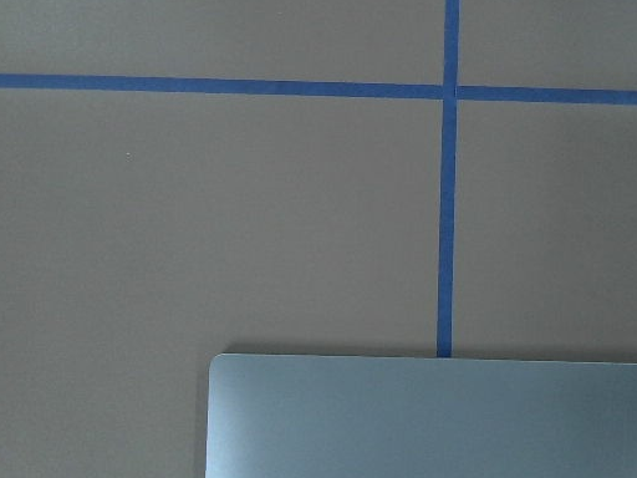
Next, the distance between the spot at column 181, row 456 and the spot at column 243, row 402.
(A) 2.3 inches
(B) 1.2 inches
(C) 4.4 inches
(A)

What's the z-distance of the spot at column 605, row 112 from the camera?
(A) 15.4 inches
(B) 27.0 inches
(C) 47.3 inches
(A)

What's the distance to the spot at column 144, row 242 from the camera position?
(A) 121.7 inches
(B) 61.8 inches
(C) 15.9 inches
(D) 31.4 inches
(C)

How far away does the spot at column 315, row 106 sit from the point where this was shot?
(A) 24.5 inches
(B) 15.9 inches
(B)

